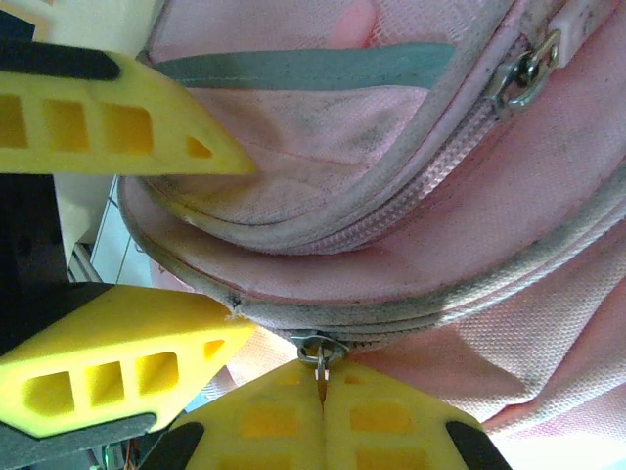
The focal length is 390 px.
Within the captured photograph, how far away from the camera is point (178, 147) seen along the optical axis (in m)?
0.089

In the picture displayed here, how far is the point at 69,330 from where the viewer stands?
102mm

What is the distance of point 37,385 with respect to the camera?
0.090m

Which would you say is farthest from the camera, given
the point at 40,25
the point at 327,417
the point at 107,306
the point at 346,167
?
the point at 40,25

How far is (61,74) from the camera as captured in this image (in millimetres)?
77

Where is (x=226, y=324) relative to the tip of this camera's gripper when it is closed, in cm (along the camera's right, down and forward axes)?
(-2.5, -1.2, 0.8)

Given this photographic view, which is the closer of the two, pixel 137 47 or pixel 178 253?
pixel 178 253

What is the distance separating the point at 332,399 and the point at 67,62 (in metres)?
0.085

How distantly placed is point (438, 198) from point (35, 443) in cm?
10.9

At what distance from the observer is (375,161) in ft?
0.275

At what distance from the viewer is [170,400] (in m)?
0.101

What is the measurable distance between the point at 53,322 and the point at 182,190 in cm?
5.1

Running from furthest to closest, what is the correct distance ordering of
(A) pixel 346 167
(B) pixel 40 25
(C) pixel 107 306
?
1. (B) pixel 40 25
2. (C) pixel 107 306
3. (A) pixel 346 167

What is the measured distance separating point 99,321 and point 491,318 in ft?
0.329

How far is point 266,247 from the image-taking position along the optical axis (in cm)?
9.2

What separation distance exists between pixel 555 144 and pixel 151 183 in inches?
4.20

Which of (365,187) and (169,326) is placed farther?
(169,326)

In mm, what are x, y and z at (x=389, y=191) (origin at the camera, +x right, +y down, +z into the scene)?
(16, -10, 78)

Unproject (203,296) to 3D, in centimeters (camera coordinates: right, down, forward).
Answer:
(-3.3, 1.7, 11.8)

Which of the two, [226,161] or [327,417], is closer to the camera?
[327,417]

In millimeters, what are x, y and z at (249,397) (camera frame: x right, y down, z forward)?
(-12, 30, 72)

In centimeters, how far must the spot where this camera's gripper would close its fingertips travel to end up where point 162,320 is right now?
4.6

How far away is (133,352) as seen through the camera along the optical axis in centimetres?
9.4

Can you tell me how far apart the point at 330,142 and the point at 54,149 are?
0.060 m

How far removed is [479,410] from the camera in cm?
8.7

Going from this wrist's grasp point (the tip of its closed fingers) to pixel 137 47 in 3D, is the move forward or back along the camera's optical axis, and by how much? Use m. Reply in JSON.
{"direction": "forward", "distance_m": 0.457}

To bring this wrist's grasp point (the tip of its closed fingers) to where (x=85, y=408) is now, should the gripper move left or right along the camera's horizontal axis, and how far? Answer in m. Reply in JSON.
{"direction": "left", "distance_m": 0.057}
